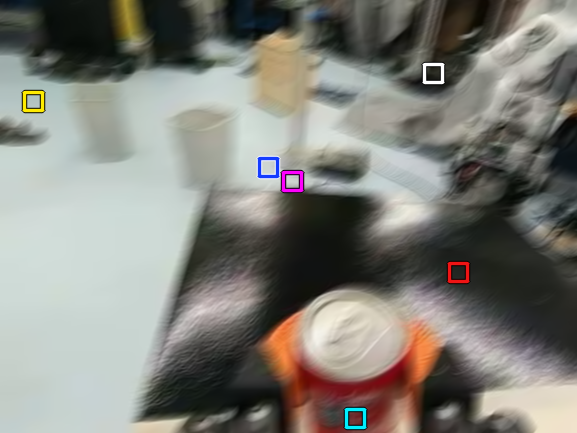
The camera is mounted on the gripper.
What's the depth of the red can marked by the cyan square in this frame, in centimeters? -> 16 cm
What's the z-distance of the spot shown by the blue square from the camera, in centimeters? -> 254 cm
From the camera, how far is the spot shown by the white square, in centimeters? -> 533 cm
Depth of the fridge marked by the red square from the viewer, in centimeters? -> 37 cm
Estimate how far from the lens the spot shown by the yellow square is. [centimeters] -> 318 cm
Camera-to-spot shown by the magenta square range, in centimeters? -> 239 cm
